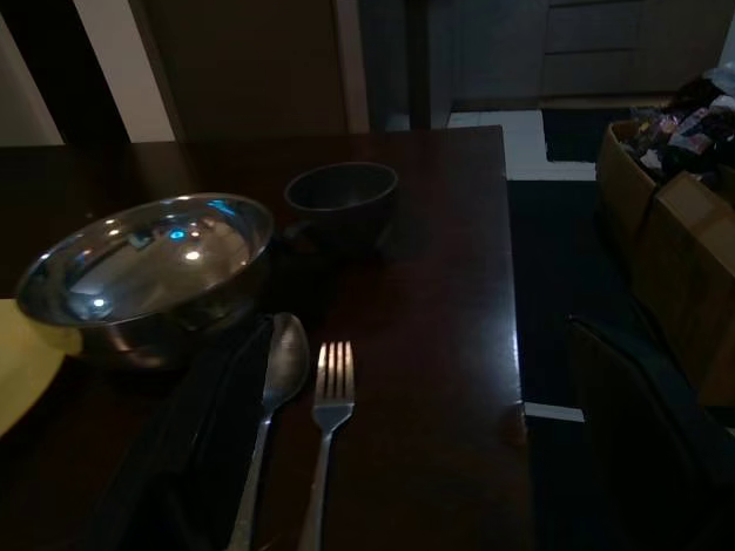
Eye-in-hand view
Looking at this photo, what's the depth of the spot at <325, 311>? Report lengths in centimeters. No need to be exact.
About 35 centimeters
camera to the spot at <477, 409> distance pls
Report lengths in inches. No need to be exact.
About 10 inches
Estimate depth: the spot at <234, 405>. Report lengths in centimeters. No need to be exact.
About 8 centimeters
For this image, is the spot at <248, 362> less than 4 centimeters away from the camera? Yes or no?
No
